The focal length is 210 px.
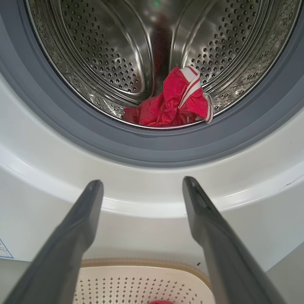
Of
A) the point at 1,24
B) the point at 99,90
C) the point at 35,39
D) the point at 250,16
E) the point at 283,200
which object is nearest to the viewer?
the point at 1,24

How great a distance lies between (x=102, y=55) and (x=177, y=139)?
0.386 metres

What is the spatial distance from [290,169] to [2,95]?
0.328m

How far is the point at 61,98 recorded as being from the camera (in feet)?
0.755

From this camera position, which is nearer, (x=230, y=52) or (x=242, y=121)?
(x=242, y=121)

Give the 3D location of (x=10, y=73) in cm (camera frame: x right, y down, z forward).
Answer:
(-13.2, -7.3, 18.4)

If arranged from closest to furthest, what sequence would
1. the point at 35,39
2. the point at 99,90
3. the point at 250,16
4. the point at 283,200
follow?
1. the point at 35,39
2. the point at 283,200
3. the point at 250,16
4. the point at 99,90

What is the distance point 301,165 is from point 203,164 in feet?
0.372

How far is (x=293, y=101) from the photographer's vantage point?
0.203m

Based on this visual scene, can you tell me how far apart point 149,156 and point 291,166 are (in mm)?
171

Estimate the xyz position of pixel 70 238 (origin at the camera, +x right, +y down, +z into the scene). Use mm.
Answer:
(-28, 29, 70)

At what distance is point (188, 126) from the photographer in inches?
11.98

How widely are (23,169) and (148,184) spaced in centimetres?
15.5

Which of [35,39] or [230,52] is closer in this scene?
[35,39]

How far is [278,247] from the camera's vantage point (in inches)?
13.85

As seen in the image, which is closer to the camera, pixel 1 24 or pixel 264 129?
pixel 1 24

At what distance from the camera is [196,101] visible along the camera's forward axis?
28.9 centimetres

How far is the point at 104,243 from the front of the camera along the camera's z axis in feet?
1.116

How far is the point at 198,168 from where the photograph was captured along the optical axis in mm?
261

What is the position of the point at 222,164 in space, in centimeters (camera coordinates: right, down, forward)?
(8.5, 1.5, 25.6)

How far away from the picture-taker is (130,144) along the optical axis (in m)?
0.245

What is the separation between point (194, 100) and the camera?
289mm

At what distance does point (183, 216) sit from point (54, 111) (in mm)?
213
